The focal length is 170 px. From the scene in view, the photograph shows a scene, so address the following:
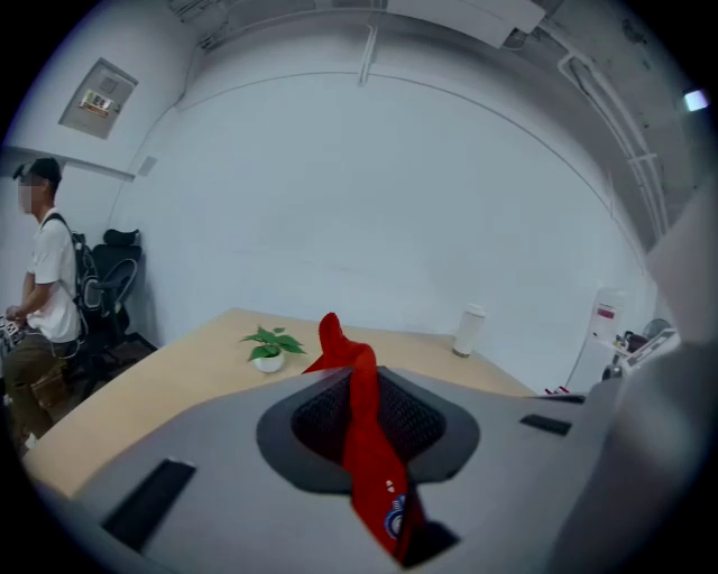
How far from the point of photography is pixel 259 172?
66.6 centimetres

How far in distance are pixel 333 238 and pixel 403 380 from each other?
692 millimetres

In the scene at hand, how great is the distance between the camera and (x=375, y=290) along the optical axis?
29.14 inches

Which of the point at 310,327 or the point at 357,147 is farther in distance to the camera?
the point at 357,147

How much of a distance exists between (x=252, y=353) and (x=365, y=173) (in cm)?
77.4

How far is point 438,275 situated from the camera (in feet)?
2.400

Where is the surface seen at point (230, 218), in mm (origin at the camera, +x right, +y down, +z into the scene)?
(-665, -342, 695)

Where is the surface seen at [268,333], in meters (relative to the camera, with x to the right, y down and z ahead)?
(-0.198, 0.102, 0.324)

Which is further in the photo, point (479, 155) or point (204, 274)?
point (204, 274)

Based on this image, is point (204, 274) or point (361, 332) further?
point (204, 274)

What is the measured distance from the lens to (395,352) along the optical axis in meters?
0.517

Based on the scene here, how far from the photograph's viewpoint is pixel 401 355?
50.2 cm

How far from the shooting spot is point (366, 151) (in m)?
0.656

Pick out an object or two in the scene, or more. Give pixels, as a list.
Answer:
- red sleeve (360, 438)

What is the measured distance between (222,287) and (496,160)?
1.611 metres

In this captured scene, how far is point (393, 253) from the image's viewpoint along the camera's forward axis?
71.9cm

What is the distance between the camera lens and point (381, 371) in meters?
0.097

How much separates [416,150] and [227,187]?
971 mm
